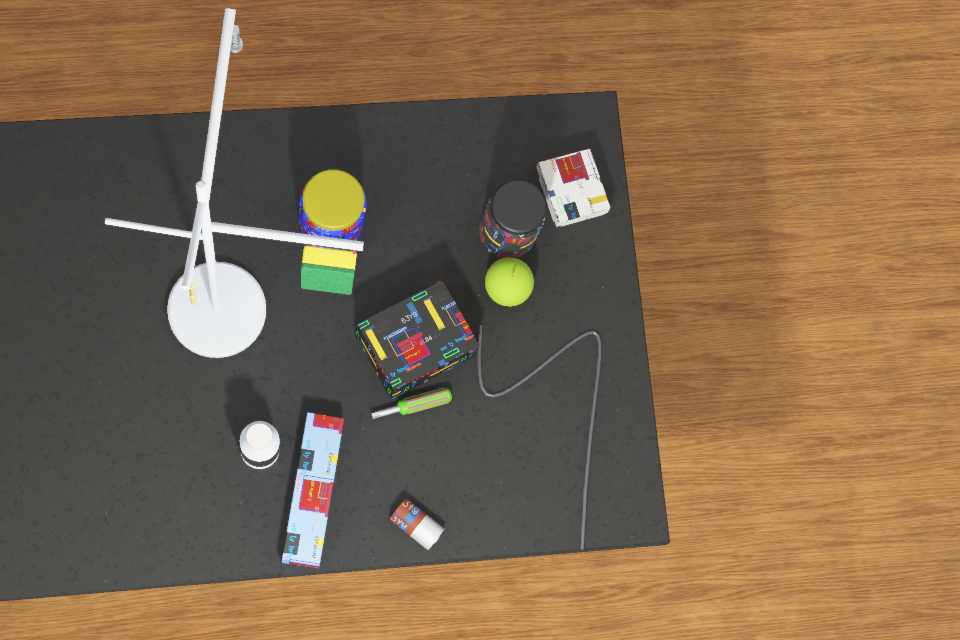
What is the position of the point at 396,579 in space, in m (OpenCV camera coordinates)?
(-0.130, 0.404, 2.797)

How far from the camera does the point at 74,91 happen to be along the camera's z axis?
2.928 metres

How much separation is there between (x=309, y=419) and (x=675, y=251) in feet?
3.193

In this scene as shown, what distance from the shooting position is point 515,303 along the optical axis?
7.426ft

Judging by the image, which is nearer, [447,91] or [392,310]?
[392,310]

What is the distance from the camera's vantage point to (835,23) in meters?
3.108

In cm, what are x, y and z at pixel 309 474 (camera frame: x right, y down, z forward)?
(-20.7, 18.8, 218.1)

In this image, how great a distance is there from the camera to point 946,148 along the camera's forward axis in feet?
10.088

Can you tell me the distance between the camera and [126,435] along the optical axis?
7.233 ft

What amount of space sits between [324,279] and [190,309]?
343 mm

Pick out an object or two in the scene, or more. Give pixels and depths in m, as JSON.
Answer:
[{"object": "screwdriver", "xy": [417, 403], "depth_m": 2.235}, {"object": "sponge", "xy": [328, 269], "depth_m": 1.920}]

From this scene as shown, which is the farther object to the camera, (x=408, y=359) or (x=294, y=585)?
(x=294, y=585)

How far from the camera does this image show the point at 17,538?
2.161m

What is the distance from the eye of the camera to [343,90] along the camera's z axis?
2.980m

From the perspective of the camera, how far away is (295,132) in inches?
91.40

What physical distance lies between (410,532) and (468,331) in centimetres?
25.6

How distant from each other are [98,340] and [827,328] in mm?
1287

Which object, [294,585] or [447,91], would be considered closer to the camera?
[294,585]
